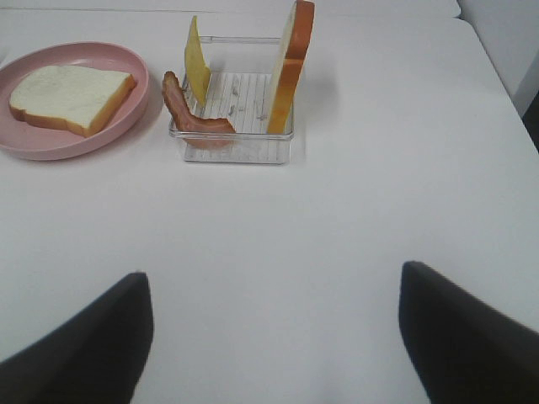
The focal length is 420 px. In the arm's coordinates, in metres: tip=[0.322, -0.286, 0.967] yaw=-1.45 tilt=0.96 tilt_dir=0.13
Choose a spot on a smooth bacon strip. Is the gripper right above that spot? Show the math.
Smooth bacon strip: at (186, 121)
Going straight down, the gripper lands: below the picture
Error right in the picture: about -0.083 m
Error up in the picture: about 0.269 m
Picture right, in the arm's axes = (cos(yaw), sin(yaw)) = (cos(-1.45), sin(-1.45)) = (0.121, -0.993)
Picture up, in the arm's axes = (-sin(yaw), cos(yaw)) = (0.993, 0.121)
Move = error right * picture right + error up * picture up = -0.083 * (0.121, -0.993) + 0.269 * (0.993, 0.121) = (0.257, 0.115) m
Goal = tip + move = (0.322, -0.286) + (0.257, 0.115) = (0.579, -0.171) m
Distance to move = sqrt(0.257^2 + 0.115^2) = 0.282 m
Lined up (within 0.02 m)? 0.282 >= 0.02, so no
